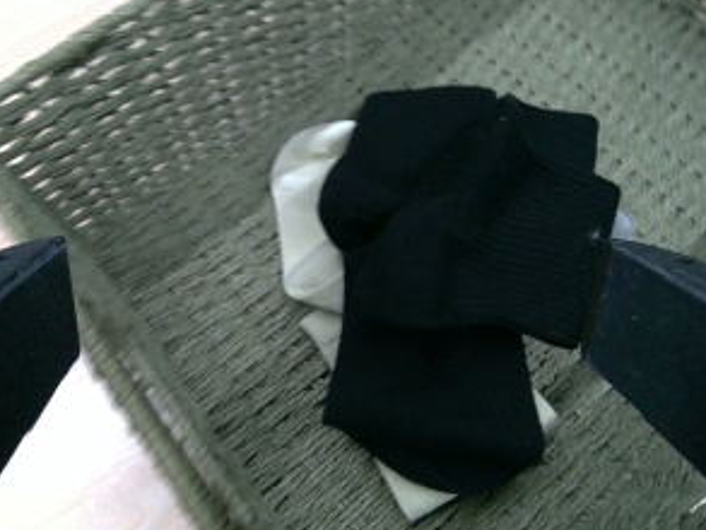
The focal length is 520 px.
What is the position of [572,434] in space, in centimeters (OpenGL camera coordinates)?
(10.0, -7.8, -25.4)

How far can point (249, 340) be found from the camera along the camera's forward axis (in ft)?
0.860

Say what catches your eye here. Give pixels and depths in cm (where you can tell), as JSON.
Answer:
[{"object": "black socks", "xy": [456, 266], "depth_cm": 20.9}, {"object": "pale sock", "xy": [307, 208]}]

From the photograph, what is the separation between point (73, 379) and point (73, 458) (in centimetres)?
3.9

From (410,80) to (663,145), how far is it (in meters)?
0.147

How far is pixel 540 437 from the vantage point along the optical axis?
20.5cm

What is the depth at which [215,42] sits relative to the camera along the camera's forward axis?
0.768 ft

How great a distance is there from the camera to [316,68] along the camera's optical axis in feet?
0.991

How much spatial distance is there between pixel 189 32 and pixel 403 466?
20.6cm

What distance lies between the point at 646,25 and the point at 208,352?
33.2 cm

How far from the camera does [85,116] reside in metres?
0.209

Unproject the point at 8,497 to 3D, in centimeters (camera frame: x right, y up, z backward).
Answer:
(-16.6, -11.2, -23.5)

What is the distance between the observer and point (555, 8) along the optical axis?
34.7 cm

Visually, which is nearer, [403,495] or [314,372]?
[403,495]

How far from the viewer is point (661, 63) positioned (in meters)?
0.333

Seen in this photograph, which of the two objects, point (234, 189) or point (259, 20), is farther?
point (234, 189)

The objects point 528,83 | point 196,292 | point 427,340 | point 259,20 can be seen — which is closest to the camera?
point 427,340

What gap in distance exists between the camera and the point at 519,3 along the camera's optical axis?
348 mm
